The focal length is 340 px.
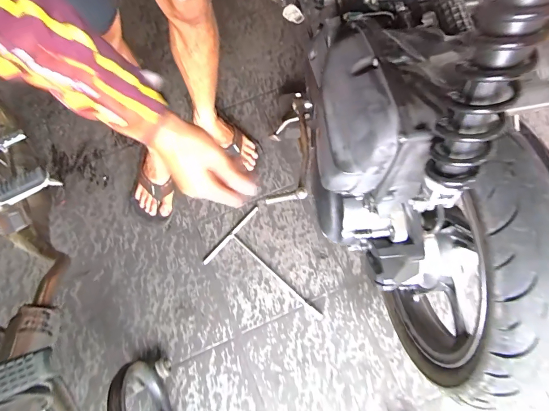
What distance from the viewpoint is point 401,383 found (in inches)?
30.08

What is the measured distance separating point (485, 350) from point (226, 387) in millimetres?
576

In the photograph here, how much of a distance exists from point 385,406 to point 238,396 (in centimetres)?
33.2

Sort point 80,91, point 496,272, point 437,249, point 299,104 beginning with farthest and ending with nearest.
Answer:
1. point 299,104
2. point 437,249
3. point 496,272
4. point 80,91

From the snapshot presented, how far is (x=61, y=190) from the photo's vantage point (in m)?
0.890

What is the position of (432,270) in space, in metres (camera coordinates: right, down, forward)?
(0.256, 0.105, 0.545)

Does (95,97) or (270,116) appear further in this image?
(270,116)

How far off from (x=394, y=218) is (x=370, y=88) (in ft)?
0.698

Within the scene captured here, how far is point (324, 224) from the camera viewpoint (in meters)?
0.565

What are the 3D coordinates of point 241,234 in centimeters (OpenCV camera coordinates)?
(-8.6, 7.3, 86.2)

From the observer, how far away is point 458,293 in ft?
1.699

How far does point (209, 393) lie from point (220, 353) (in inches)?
3.46

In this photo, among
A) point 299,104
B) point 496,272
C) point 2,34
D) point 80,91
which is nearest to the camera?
point 2,34

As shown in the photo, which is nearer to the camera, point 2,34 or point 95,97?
point 2,34

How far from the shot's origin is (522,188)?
0.364m

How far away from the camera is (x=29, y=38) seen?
0.900ft

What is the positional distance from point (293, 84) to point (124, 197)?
57.3cm

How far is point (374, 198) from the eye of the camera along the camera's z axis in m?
0.467

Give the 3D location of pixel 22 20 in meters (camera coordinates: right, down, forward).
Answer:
(-0.201, -0.148, 0.267)

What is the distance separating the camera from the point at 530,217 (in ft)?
1.155

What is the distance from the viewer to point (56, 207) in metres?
0.880

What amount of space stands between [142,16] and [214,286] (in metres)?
0.871

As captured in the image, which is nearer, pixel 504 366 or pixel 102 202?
pixel 504 366
